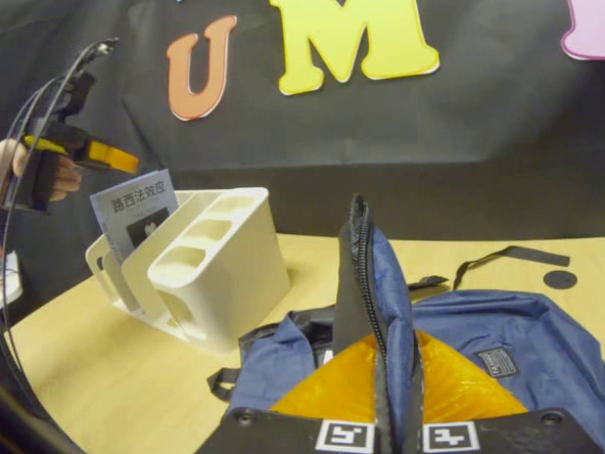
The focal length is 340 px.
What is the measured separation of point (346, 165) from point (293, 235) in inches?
10.36

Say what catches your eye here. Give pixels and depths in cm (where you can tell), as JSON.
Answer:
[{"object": "blue schoolbag", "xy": [533, 348], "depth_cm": 26.0}, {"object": "bookshelf", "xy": [227, 271], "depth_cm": 42.9}, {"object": "book", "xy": [132, 210], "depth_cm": 53.0}, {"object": "wooden table", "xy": [103, 388]}]

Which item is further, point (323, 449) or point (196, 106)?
point (196, 106)

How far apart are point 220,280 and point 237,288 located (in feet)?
0.126

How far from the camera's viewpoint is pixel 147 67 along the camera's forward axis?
3.194 ft

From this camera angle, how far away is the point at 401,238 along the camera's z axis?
65.1cm

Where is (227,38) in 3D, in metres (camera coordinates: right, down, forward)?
(-0.229, -0.528, 0.720)

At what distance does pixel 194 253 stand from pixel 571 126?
601 mm

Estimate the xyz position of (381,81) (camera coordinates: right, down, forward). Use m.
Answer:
(0.126, -0.291, 0.527)

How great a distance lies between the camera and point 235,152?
2.634ft

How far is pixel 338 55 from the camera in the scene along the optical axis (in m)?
0.558

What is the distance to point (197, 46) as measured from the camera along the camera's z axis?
0.795 m

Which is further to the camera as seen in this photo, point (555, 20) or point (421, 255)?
point (421, 255)

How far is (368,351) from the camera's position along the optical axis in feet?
0.415

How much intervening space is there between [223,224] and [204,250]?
0.195 ft

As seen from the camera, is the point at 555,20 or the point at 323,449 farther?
the point at 555,20

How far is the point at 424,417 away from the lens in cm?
7.7

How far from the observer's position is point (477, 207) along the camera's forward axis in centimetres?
52.5
